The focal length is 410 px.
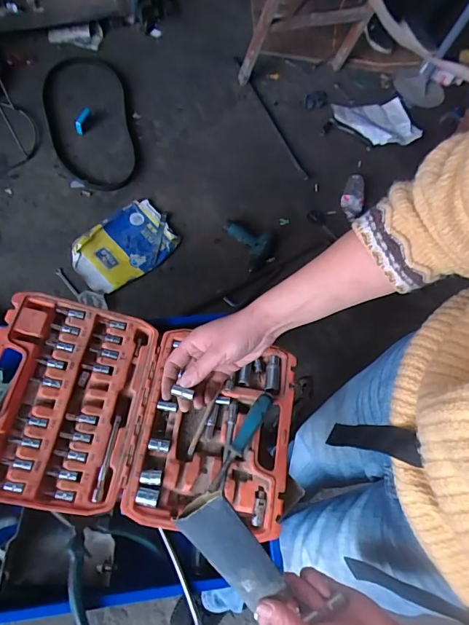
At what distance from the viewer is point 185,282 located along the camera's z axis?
1356 millimetres

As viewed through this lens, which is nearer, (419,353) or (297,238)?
(419,353)

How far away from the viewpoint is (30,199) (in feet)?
4.315

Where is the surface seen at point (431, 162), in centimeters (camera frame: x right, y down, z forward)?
(16.5, -12.6, 34.4)

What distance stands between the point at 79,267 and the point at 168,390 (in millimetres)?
924

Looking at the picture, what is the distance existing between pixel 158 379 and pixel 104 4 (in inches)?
56.52

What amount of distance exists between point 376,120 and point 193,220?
0.983 meters

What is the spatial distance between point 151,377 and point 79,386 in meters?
0.089

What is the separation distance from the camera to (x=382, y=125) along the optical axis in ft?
5.815

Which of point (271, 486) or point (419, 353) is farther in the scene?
point (271, 486)

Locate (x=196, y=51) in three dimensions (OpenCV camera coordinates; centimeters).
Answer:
(-13.3, -90.5, 142.8)

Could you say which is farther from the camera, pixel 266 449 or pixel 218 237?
pixel 218 237

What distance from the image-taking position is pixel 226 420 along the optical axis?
1.759 feet

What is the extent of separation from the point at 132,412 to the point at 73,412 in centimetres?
7.1

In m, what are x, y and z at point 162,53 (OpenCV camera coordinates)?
(-0.255, -0.922, 1.466)

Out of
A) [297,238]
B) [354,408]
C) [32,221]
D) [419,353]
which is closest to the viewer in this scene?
[419,353]

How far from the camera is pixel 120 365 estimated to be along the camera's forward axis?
534 mm

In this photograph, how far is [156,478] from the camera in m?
0.490

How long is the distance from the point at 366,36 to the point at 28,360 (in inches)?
81.83

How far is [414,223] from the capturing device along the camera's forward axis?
35.9 cm

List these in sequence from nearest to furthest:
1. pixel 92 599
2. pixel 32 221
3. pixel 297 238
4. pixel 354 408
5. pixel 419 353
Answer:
pixel 419 353 < pixel 92 599 < pixel 354 408 < pixel 32 221 < pixel 297 238

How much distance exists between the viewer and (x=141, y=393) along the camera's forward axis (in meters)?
0.527

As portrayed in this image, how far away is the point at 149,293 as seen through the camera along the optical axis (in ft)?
4.348
